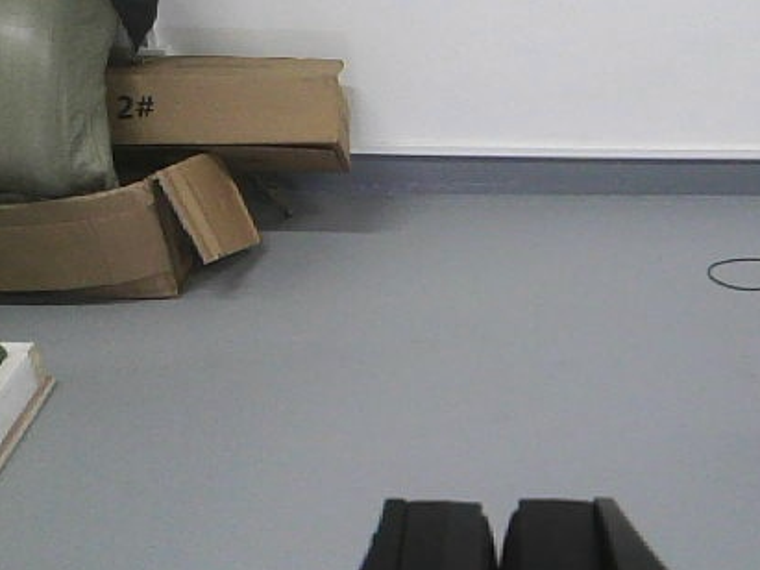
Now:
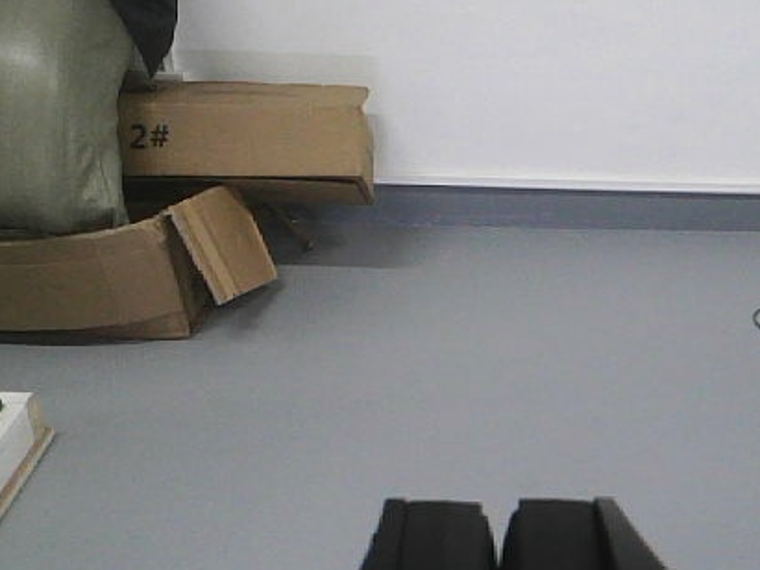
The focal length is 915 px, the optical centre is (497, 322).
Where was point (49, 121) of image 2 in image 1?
[42, 90]
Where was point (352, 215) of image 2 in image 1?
[329, 184]
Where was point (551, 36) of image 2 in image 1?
[516, 9]
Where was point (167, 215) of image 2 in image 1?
[155, 179]
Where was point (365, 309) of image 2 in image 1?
[344, 270]
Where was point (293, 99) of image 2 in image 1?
[271, 70]
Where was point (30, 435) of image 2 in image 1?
[33, 382]
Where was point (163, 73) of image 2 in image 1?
[147, 48]
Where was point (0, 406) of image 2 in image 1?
[5, 354]
